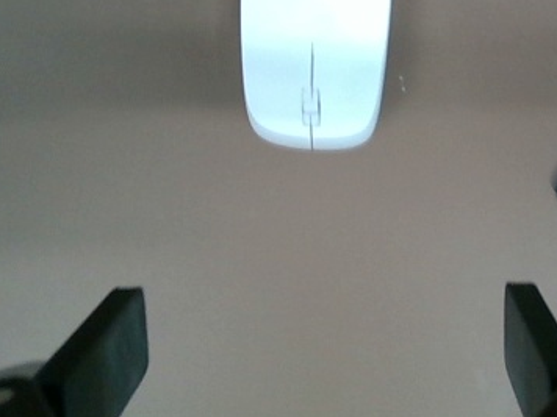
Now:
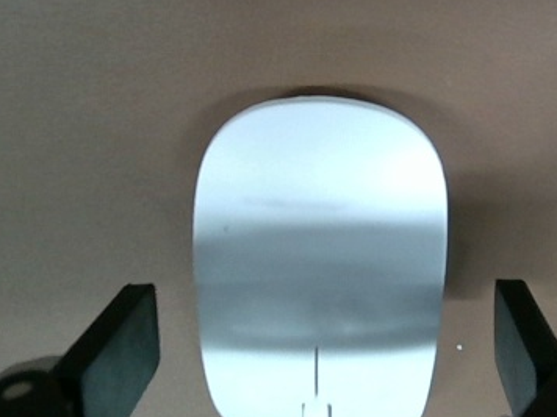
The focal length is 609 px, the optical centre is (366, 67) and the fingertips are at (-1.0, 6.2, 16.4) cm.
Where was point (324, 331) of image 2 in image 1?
[319, 35]
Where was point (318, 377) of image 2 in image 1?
[313, 65]
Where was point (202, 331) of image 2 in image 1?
[243, 51]
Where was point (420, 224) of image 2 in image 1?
out of view
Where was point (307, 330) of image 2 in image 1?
[308, 33]
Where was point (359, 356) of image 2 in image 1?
[338, 50]
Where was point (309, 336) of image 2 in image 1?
[308, 37]
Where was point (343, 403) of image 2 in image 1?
[327, 91]
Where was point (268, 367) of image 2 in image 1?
[282, 54]
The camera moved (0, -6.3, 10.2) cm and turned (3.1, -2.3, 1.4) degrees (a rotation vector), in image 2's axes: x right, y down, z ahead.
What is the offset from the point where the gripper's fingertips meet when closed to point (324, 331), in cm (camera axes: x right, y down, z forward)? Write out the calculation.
Match in image 1: (319, 35)
Lens distortion: small
Without the rotation = (319, 35) rotated by (-3.1, 2.3, -1.4) degrees = (343, 69)
Parallax in y = 69 − 331 = -262 px
Pixels from centre = 69 − 67 = 2 px
Depth = (focal length × move down − pixels from centre × move ahead) / parallax = (609 × (-6.3) − 2 × 10.2) / (-262) = (-3836.7 − 20.4) / (-262) = -3857.1 / (-262) = 14.7 cm
Right of the camera = (x − centre x) × depth / focal length = (324 − 366) × 14.7 / 609 = -1.0 cm
Down from the camera = (y − centre y) × depth / focal length = (331 − 67) × 14.7 / 609 = 6.4 cm
From the fingertips = (right, down, depth) − fingertips = (-1.0, 6.4, 14.7) − (-1.0, 6.2, 16.4) = (0.0, 0.2, -1.7) cm
Is that point where the fingertips would close? yes
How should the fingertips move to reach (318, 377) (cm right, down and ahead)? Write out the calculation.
Match in image 1: (313, 65)
Lens distortion: small
Without the rotation = (313, 65) rotated by (-3.1, 2.3, -1.4) degrees = (338, 99)
Parallax in y = 99 − 377 = -278 px
Pixels from centre = 99 − 67 = 32 px
Depth = (focal length × move down − pixels from centre × move ahead) / parallax = (609 × (-6.3) − 32 × 10.2) / (-278) = (-3836.7 − 326.4) / (-278) = -4163.1 / (-278) = 15.0 cm
Right of the camera = (x − centre x) × depth / focal length = (318 − 366) × 15.0 / 609 = -1.2 cm
Down from the camera = (y − centre y) × depth / focal length = (377 − 67) × 15.0 / 609 = 7.6 cm
From the fingertips = (right, down, depth) − fingertips = (-1.2, 7.6, 15.0) − (-1.0, 6.2, 16.4) = (-0.2, 1.4, -1.4) cm
Is that point where the fingertips would close? maybe
